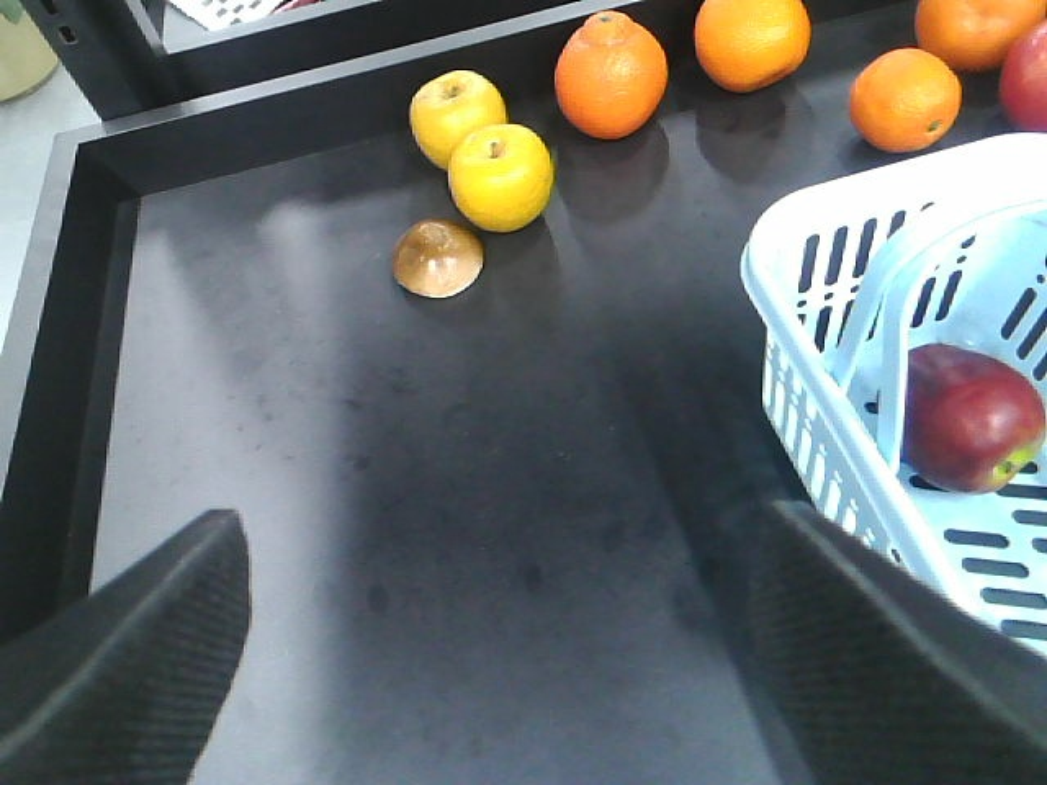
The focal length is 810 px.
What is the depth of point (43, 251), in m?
0.616
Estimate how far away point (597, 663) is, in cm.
44.1
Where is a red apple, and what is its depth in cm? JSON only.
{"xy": [1023, 77], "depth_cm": 57.7}
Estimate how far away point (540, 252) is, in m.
0.631
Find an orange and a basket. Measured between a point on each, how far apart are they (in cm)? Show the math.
Orange: pixel (612, 66), depth ≈ 63.9 cm
Basket: pixel (871, 265), depth ≈ 31.2 cm
Difference across the image ≈ 20.2 cm
Depth difference = 63.9 - 31.2 = 32.7 cm
Distance = √(difference across the image² + depth difference²) = √(20.2² + 32.7²) = 38.4 cm
